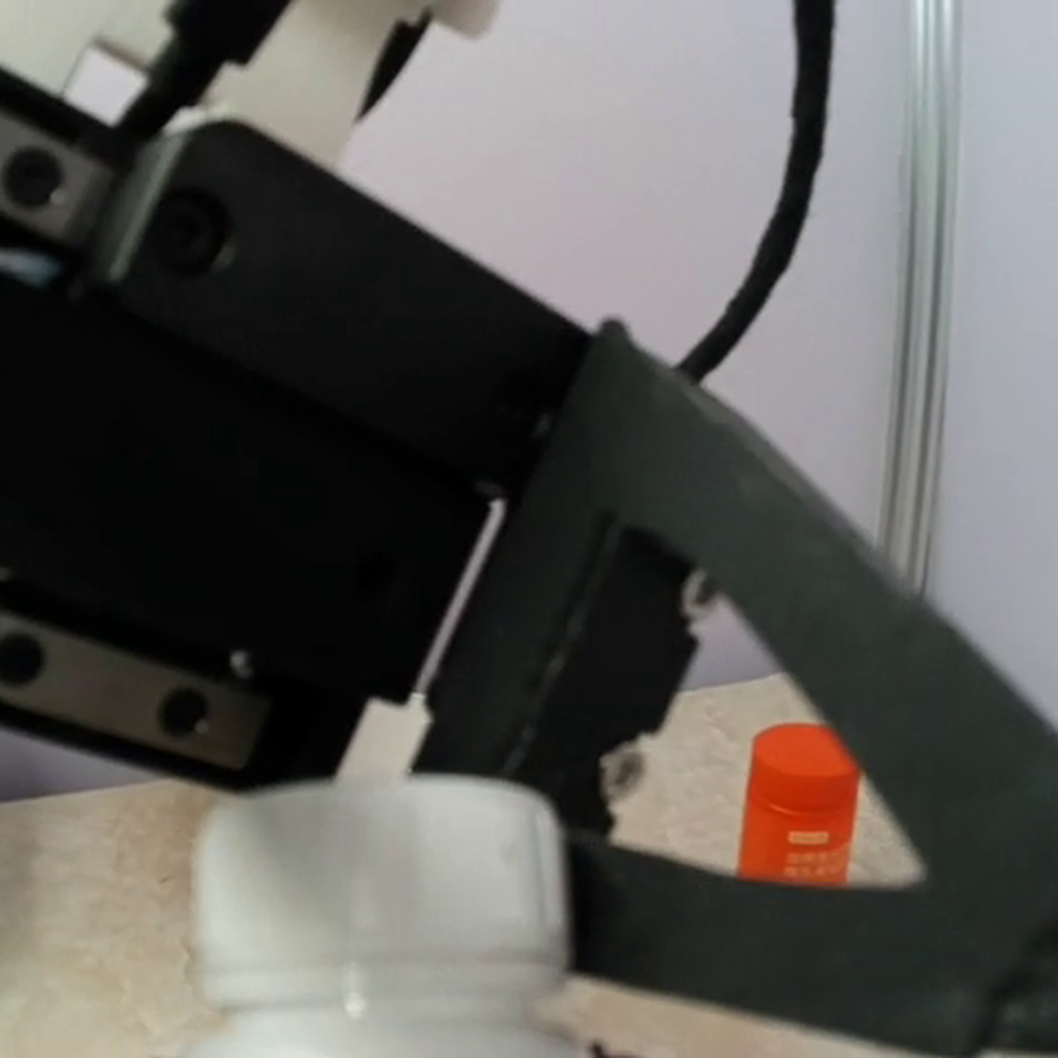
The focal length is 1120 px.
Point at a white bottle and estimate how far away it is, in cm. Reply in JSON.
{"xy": [384, 920], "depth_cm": 7.2}
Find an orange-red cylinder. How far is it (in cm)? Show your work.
Location: (805, 776)
Opposite edges: (749, 797), (854, 809)
Span in pixels = √((854 − 749)² + (809 − 797)²) = 106 px
Physical span ≈ 4.8 cm
Depth = focal length × physical span ÷ span in pixels = 1120 × 4.8 ÷ 106 = 50.7 cm
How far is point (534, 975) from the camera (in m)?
0.075
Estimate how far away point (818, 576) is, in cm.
8.3
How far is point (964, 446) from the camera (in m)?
0.807
